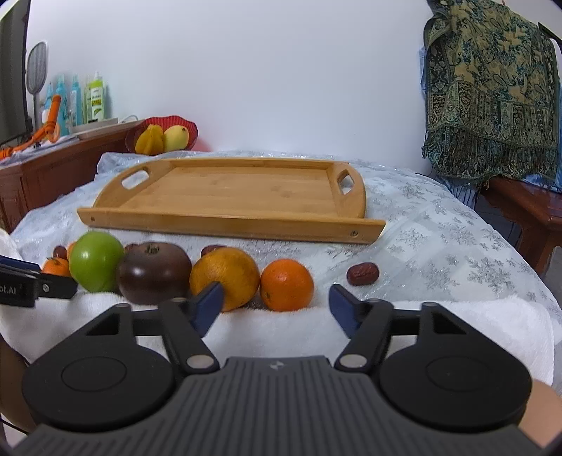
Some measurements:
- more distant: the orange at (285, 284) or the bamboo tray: bamboo tray
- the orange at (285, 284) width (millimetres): 38
